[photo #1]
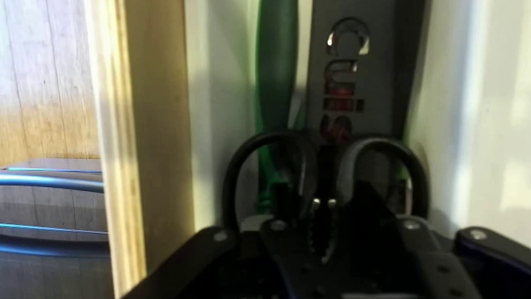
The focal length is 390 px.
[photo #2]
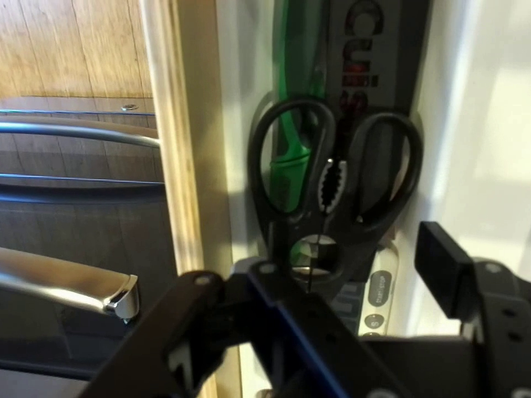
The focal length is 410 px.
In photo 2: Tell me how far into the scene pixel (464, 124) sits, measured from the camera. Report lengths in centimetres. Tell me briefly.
Seen from the camera, pixel (464, 124) lies at a depth of 20.3 cm.
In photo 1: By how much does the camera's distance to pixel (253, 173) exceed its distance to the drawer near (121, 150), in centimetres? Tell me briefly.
Along the optical axis, pixel (253, 173) is offset behind the drawer near (121, 150) by 5.8 cm.
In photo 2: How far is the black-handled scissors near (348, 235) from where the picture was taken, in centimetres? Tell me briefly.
The camera is separated from the black-handled scissors near (348, 235) by 20.7 cm.
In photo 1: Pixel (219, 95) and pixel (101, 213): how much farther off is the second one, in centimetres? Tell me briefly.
Subtracting the depth of pixel (219, 95) from that of pixel (101, 213) gives 45.1 cm.
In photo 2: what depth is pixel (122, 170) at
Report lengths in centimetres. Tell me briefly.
The distance from the camera to pixel (122, 170) is 62.5 cm.
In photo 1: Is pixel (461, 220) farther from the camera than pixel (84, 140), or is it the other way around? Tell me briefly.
Of the pair pixel (461, 220) and pixel (84, 140), the one farther out is pixel (84, 140).
